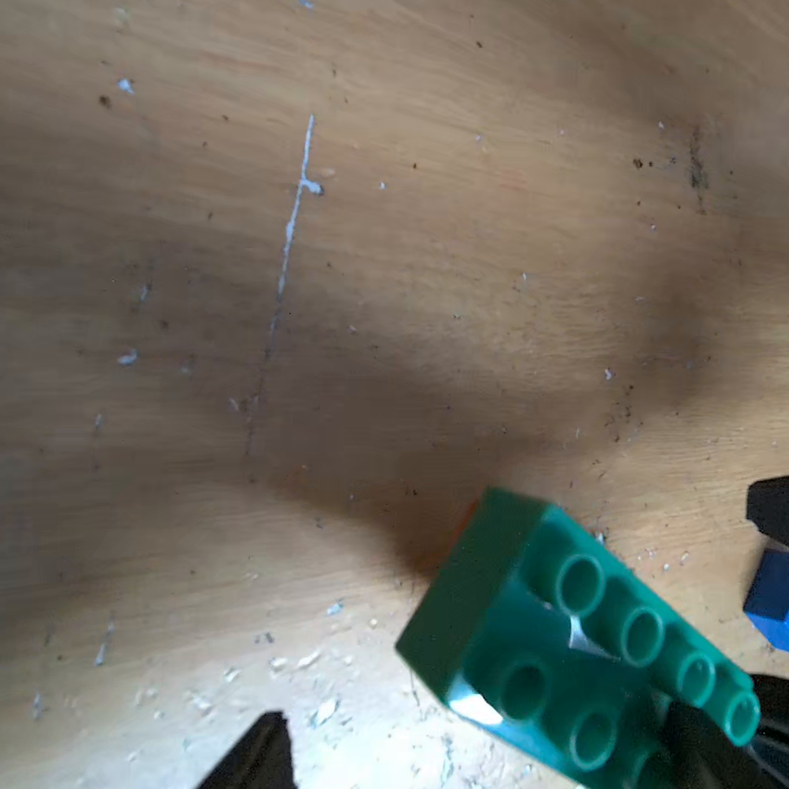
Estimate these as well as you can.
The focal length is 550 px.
does the tool need to go right to center on the green brick at (x=538, y=637)
Answer yes or no.
yes
